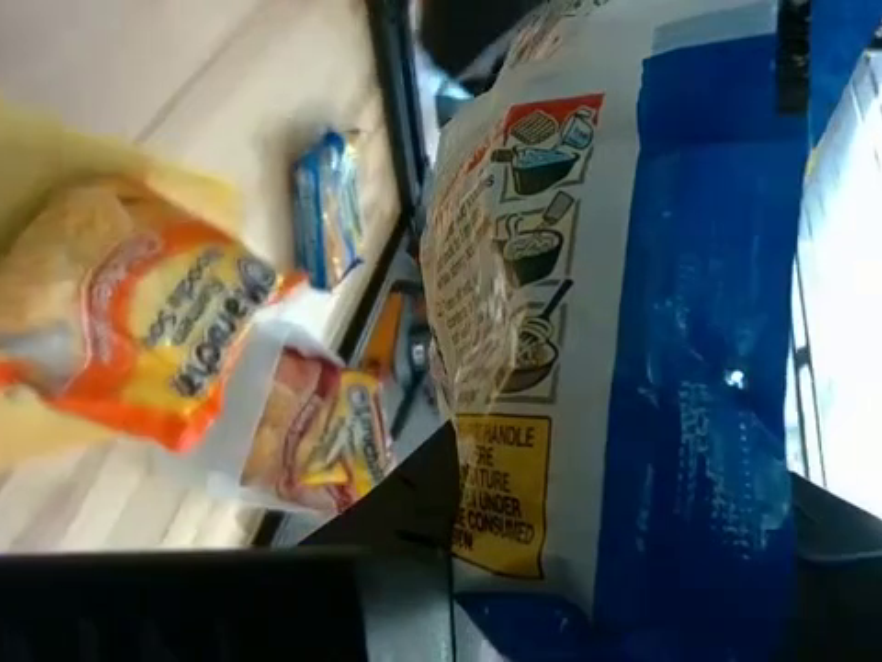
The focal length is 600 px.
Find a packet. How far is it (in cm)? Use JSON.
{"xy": [101, 319], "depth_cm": 25.4}
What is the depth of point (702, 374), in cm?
6.5
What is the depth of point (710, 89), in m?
0.072
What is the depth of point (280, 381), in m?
0.458
